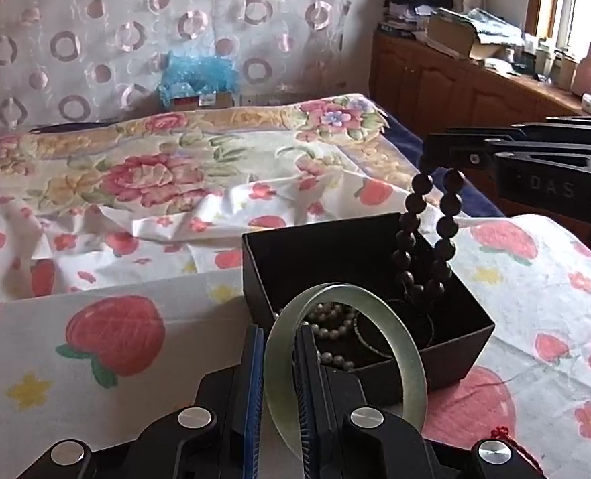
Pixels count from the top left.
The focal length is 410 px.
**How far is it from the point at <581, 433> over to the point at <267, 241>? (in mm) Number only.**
272

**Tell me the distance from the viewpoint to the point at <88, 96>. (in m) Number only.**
1.73

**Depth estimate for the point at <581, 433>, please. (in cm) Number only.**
22

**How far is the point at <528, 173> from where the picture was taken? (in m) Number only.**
0.14

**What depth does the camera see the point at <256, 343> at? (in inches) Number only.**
4

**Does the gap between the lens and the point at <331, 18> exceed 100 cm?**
Yes

